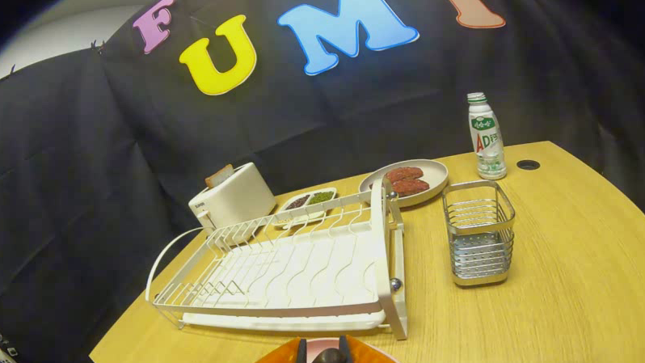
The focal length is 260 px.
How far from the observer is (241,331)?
0.294m

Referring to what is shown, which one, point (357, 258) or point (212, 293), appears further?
point (212, 293)

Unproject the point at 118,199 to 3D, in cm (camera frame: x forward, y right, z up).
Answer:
(80.9, -79.0, -2.7)

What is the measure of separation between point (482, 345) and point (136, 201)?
115.1cm

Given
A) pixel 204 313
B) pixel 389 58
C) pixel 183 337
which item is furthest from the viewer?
pixel 389 58

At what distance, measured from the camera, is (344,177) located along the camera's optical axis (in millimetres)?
799

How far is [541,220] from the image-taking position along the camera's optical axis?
0.907 ft

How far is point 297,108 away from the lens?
2.485 ft

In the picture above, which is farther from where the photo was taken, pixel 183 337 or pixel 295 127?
pixel 295 127

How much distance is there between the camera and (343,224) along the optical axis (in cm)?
50.8

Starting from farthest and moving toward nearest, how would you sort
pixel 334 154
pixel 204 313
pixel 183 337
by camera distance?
pixel 334 154 → pixel 183 337 → pixel 204 313

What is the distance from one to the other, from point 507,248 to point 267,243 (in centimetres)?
46.4

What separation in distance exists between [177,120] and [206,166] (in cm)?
24.5

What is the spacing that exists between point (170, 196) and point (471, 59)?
1.199m

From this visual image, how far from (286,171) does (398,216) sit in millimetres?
521

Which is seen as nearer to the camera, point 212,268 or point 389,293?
point 389,293

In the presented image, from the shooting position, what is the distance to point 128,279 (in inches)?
29.48

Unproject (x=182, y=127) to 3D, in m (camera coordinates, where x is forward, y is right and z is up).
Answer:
(0.890, -0.519, 0.261)

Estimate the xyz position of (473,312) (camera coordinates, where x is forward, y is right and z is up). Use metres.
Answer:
(0.197, 0.150, -0.137)

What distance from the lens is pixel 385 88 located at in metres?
0.644

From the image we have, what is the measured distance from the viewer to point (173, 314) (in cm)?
38.6

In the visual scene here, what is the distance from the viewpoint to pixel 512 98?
524 mm

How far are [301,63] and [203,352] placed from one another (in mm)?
794
